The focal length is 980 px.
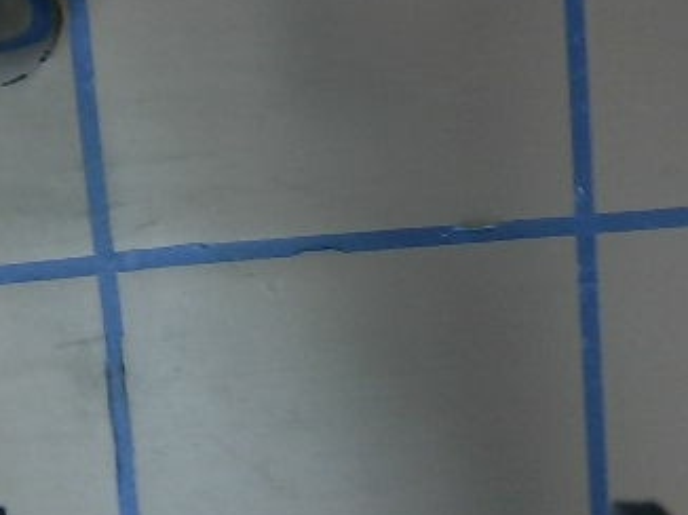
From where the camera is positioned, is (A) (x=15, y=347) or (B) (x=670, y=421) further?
(B) (x=670, y=421)

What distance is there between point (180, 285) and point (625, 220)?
226 mm

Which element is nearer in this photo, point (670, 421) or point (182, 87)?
point (182, 87)

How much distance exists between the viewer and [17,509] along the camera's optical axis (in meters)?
0.506

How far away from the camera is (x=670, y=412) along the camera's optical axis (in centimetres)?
53.0

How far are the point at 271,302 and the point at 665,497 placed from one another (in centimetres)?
22.8

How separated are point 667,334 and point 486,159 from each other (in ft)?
0.425

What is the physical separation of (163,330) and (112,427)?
0.058m

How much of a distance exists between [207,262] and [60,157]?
9.1 centimetres

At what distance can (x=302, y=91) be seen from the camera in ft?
1.576

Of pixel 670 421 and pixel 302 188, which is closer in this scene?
pixel 302 188

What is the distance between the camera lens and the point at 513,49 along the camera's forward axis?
0.487 meters

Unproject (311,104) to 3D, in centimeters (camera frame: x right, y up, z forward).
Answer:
(-1.6, 7.6, 48.2)

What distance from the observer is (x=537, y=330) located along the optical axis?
515 mm

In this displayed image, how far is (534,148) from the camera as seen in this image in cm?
49.7

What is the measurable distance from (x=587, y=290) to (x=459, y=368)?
0.248 ft

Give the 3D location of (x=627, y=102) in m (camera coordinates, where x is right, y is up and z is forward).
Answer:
(0.139, 0.077, 0.497)

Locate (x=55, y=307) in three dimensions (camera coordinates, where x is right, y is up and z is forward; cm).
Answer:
(-14.6, -2.6, 48.8)

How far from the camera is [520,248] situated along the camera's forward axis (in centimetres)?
50.6

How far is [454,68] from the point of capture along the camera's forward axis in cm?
48.6

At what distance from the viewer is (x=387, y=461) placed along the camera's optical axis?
521 mm
